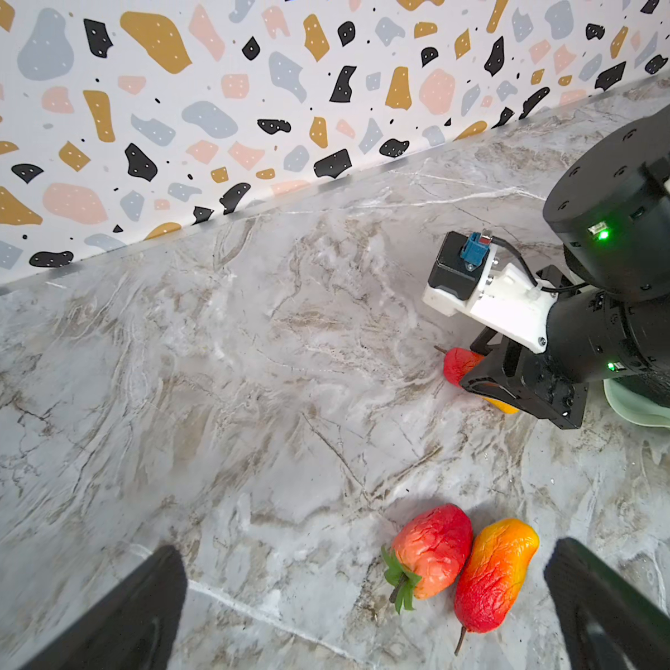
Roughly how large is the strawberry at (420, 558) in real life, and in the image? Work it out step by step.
Real size ≈ 7.6 cm
Edges: (387, 580), (471, 527)
Size in pixels = √((471 - 387)² + (580 - 527)²) = 99 px
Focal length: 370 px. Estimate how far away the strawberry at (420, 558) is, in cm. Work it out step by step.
Distance = focal length × real size / size in pixels = 370 × 7.6 / 99 = 28.4 cm
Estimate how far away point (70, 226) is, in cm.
47.4
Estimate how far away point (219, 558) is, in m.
0.316
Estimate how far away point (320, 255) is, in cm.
47.4
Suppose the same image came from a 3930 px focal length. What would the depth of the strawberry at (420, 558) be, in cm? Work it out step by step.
Distance = focal length × real size / size in pixels = 3930 × 7.6 / 99 = 301.7 cm
